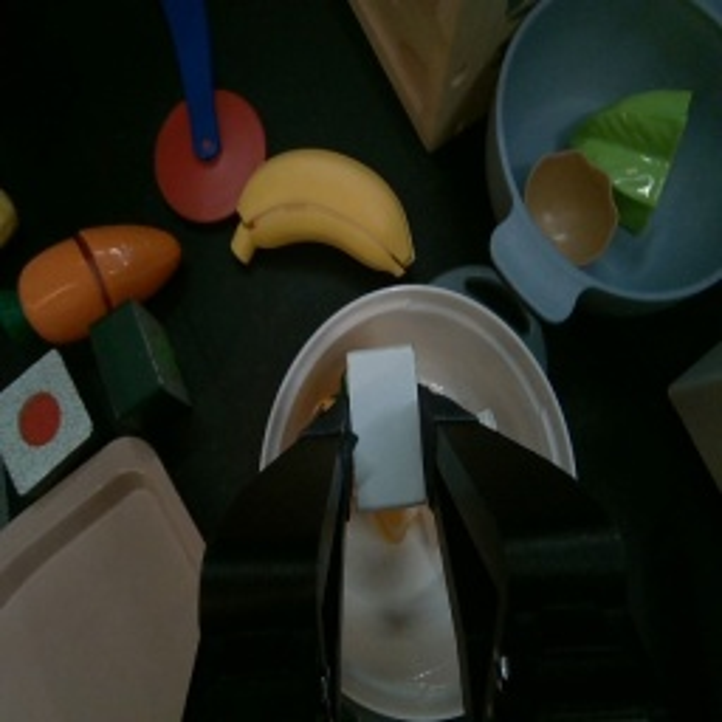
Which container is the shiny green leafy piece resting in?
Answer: The shiny green leafy piece is in the blue-grey bowl at the upper right.
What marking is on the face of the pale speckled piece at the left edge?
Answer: A red oval spot
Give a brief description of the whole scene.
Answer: A black gripper holds a white block over a pale round bowl on a dark surface. Around it are toy foods such as a banana and an orange carrot-like piece, along with a red and blue round-headed tool. A blue-grey bowl with more pieces sits at the upper right, and a pinkish tray is at the lower left.
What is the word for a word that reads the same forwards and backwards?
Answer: A palindrome
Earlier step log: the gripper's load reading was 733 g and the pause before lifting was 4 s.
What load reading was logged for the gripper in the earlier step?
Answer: The logged load reading was 733 g.
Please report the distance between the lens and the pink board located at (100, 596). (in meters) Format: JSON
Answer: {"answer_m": 0.216}
